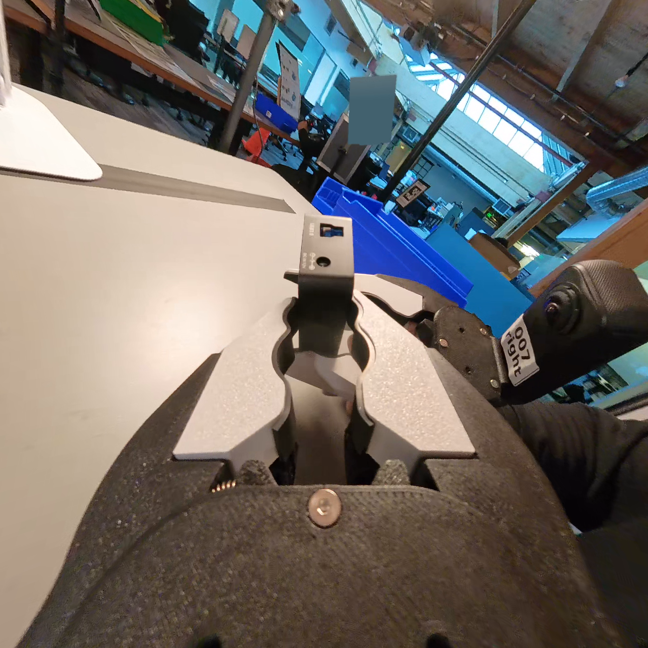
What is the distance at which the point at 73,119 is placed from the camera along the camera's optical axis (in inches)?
12.81

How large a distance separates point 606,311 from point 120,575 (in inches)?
6.91

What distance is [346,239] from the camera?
12.6 centimetres

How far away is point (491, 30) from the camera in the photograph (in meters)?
4.202

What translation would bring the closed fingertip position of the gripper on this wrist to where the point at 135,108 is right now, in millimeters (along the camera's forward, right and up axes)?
(2593, -1907, 2158)

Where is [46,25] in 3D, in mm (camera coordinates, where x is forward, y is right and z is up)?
(949, -968, 1042)

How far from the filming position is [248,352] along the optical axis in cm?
9.4

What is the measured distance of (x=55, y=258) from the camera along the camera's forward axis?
19.3 centimetres

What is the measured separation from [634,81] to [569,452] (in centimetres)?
560.2

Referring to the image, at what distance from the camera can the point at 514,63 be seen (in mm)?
4262

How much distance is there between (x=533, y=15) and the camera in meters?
3.540

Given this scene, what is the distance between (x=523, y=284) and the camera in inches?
169.77

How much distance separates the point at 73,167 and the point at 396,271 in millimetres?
416

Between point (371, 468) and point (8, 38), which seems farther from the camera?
point (8, 38)

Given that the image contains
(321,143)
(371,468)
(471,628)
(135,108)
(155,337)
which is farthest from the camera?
(135,108)

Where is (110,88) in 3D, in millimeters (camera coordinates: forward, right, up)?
(2735, -2151, 2365)

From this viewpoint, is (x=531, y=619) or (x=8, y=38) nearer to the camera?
(x=531, y=619)

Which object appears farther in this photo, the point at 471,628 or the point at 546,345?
the point at 546,345

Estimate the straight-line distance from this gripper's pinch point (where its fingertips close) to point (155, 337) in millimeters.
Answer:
131

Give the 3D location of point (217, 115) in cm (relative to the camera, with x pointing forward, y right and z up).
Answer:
(174.9, -68.3, 133.9)

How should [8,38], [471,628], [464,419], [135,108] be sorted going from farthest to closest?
[135,108], [8,38], [464,419], [471,628]

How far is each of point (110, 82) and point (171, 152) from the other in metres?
3.748

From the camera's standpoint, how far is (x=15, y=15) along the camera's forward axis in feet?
2.907

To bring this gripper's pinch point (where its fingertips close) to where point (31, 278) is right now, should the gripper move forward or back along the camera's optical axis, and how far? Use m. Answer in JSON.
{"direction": "forward", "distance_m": 0.021}

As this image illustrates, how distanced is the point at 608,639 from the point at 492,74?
6.795 m

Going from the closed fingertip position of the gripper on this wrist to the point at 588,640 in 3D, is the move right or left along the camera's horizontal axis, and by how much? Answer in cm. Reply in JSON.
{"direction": "right", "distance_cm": 3.7}

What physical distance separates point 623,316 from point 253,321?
0.247 meters
